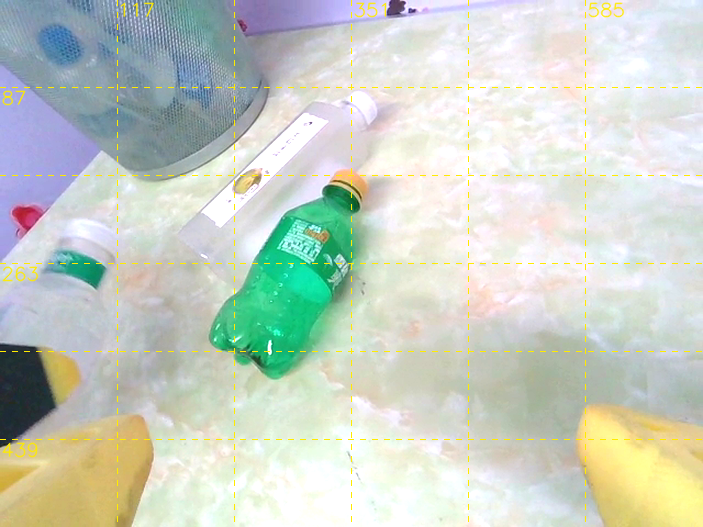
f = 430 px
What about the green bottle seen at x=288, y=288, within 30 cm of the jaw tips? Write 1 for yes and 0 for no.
1
